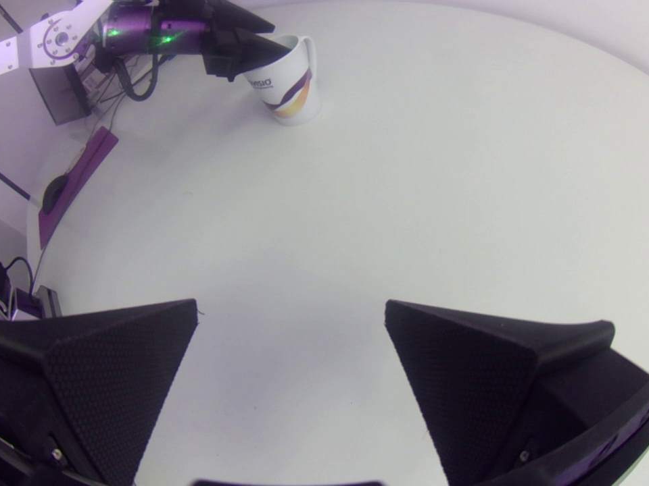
depth of the cup located at (x=288, y=84)	32.2 cm
measured distance pixel (x=212, y=385) to the cup located at (x=288, y=84)	33.2 cm
pixel (x=212, y=385) observed depth	25.7 cm
pixel (x=314, y=17) depth from viewpoint	55.1 cm
